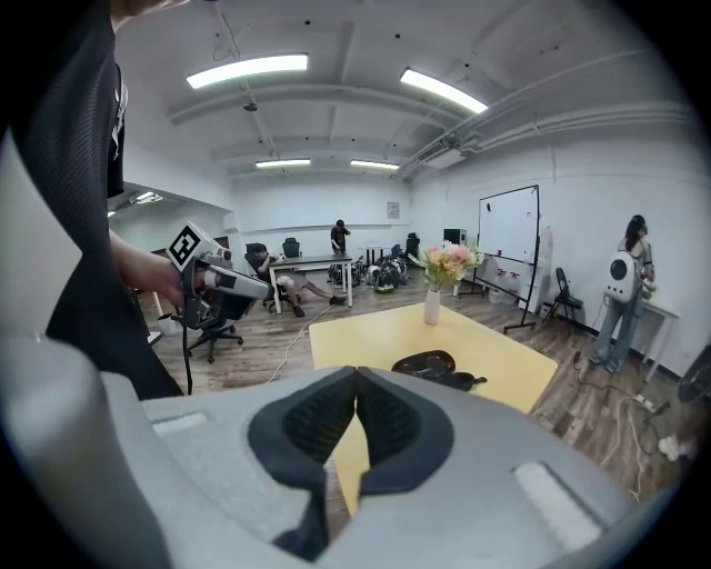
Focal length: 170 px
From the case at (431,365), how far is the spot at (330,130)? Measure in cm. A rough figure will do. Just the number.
476
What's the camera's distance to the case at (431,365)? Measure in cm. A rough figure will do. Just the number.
38
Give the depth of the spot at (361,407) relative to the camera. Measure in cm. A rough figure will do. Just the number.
10
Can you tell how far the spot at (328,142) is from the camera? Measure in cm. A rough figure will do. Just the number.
362
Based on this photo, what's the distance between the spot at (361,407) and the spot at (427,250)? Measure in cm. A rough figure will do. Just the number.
53
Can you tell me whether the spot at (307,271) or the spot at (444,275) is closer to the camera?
spot at (444,275)
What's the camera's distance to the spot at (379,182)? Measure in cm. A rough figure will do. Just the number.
541
